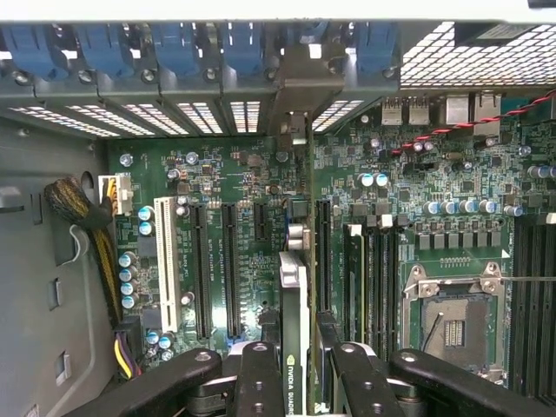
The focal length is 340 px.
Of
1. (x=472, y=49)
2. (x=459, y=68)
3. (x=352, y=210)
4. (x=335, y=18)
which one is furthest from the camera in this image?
(x=352, y=210)

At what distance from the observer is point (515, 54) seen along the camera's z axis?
0.147 meters

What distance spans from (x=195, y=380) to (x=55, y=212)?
0.128 meters

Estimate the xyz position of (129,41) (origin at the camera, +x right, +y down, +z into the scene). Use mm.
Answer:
(-46, -54, 106)

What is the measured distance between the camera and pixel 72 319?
183 millimetres

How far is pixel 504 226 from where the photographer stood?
0.799 feet

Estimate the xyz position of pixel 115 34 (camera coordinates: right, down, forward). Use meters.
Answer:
(-0.047, -0.052, 0.098)

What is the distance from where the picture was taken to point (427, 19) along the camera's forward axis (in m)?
0.078

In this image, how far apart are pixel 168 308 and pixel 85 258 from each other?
59 mm

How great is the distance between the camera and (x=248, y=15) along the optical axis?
0.075m

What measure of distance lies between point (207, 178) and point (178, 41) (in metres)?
0.130

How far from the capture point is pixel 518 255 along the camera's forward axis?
0.244 meters

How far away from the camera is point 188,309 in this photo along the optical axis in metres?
0.231

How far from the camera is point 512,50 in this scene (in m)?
0.141

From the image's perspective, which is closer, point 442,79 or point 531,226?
point 442,79

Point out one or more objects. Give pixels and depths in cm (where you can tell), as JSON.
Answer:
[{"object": "motherboard", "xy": [235, 174], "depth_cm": 22.7}, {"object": "gpu", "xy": [293, 287]}]

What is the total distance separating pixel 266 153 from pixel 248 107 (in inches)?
3.35

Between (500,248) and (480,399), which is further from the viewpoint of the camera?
(500,248)
